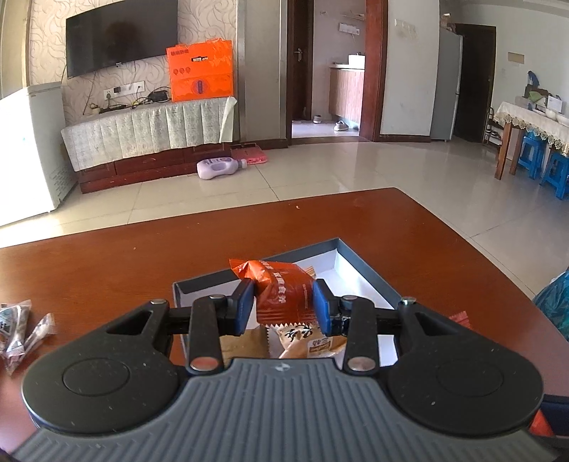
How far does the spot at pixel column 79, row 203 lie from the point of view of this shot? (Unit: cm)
141.6
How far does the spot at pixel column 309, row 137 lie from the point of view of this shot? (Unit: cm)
262.7
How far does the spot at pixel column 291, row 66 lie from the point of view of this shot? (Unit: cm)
197.8
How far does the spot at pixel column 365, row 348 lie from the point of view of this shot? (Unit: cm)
6.7
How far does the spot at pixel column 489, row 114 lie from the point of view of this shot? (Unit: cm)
313.6
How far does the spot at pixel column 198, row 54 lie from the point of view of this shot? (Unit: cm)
133.7
